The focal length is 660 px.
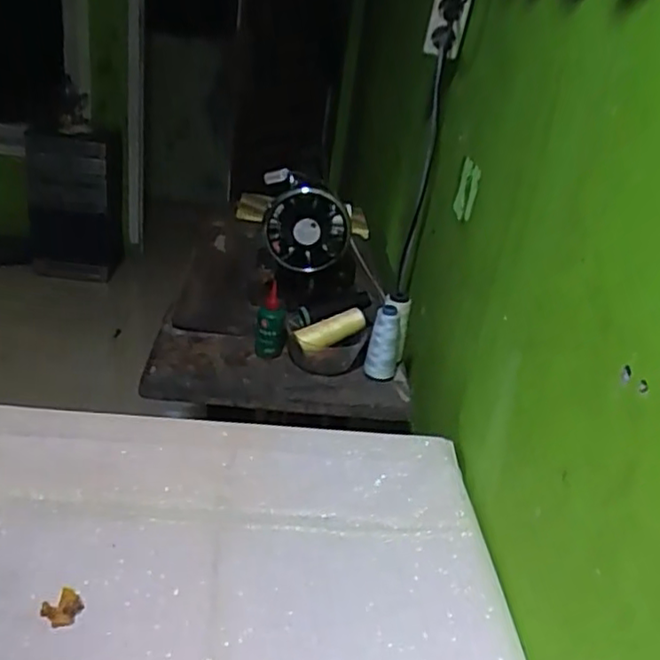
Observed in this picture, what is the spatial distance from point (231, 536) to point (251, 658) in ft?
0.462

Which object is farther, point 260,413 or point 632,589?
point 260,413

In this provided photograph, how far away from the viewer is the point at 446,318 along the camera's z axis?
3.310 ft

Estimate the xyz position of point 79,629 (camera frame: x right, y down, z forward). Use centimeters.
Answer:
(-21.5, 25.7, 56.6)

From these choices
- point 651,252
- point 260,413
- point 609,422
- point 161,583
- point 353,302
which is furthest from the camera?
point 353,302

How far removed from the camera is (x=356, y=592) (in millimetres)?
635

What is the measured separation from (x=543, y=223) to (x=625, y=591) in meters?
0.336

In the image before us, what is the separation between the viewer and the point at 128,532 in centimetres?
67.1

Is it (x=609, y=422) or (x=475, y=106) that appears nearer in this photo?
(x=609, y=422)

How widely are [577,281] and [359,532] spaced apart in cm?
34.6

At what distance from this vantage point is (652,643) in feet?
1.366

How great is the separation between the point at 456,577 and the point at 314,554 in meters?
0.144

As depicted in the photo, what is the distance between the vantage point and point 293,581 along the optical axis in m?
0.640

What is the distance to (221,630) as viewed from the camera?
1.904 feet

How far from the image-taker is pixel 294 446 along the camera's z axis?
0.805m

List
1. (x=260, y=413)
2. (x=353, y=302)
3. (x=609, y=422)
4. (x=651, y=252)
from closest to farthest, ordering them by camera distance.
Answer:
(x=651, y=252) < (x=609, y=422) < (x=260, y=413) < (x=353, y=302)

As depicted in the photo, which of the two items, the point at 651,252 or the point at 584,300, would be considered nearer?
the point at 651,252

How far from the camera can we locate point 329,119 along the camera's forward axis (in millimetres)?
1995

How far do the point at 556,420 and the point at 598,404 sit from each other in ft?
0.241

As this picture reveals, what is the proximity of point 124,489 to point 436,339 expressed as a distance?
0.532 m

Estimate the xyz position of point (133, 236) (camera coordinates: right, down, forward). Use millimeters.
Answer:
(-829, -395, 2780)

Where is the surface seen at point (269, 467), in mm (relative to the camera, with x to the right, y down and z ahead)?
(-71, 160, 770)

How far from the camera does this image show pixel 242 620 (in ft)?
1.942
